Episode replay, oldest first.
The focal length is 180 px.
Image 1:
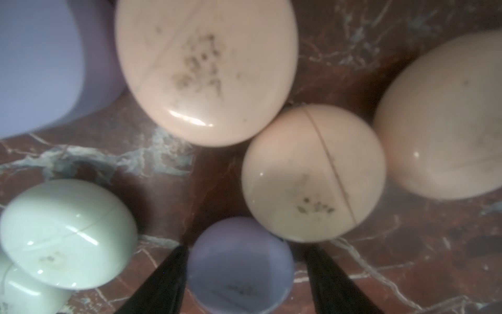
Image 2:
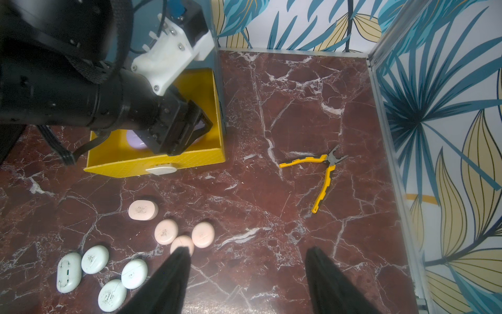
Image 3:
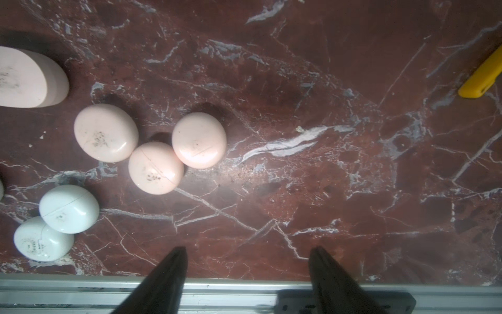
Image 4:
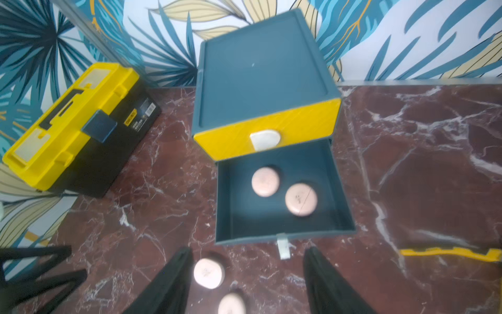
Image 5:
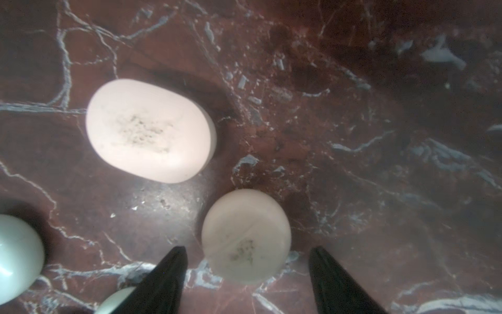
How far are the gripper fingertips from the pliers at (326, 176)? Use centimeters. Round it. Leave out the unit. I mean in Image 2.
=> 39
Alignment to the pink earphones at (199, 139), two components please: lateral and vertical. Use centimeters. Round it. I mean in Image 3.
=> left: 4; up: 3
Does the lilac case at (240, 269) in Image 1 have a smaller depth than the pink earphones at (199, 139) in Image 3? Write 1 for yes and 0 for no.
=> 1
